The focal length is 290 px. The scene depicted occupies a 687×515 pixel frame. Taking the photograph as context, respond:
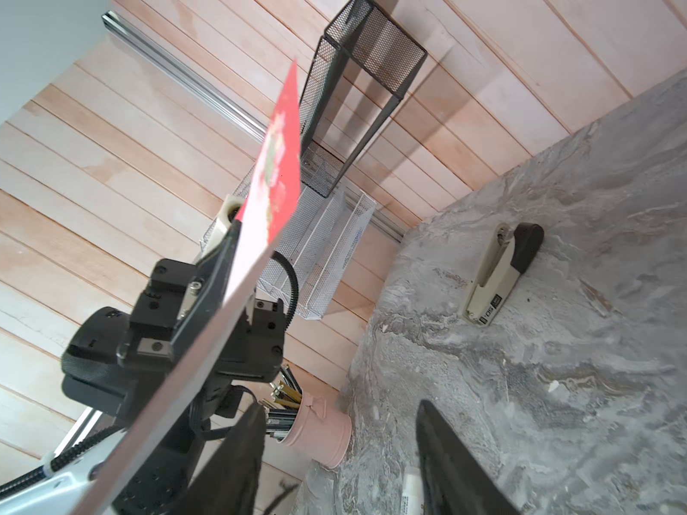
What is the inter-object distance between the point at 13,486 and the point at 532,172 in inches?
28.37

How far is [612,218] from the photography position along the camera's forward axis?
0.32 meters

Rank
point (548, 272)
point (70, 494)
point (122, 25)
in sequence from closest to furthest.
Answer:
point (70, 494)
point (548, 272)
point (122, 25)

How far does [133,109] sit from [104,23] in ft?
0.72

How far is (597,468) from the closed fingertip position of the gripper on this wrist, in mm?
261

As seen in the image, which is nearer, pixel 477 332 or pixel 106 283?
pixel 477 332

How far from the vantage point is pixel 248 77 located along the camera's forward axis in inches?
27.52

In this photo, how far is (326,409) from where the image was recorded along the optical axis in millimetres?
551

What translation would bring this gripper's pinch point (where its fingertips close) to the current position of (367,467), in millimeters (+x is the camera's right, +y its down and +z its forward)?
(40, 261, 365)

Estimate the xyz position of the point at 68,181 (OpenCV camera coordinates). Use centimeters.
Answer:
(-62.7, -16.4, 64.2)

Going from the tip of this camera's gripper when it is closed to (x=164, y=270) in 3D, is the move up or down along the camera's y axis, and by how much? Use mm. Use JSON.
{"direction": "up", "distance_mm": 40}

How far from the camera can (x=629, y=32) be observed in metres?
0.35

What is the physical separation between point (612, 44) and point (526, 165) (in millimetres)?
176

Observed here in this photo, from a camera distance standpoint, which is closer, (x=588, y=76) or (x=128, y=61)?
(x=588, y=76)

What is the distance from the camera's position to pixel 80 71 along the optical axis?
697 mm

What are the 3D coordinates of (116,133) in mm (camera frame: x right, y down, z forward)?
(-562, -287, 696)

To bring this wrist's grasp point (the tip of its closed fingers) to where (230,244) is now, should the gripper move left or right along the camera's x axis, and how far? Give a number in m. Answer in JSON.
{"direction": "left", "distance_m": 0.058}

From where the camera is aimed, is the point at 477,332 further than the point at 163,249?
No

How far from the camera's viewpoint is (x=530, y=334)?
1.105 ft

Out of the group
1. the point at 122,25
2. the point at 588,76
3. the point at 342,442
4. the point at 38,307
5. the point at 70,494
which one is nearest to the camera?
the point at 70,494

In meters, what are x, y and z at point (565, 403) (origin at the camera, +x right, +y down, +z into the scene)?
(0.204, 0.125, 0.270)

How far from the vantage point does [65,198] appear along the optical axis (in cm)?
63.3

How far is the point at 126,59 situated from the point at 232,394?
0.90 metres

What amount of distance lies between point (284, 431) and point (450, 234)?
48.6cm

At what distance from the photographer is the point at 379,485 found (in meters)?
0.42

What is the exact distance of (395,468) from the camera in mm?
408

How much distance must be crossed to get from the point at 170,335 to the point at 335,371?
62.4 centimetres
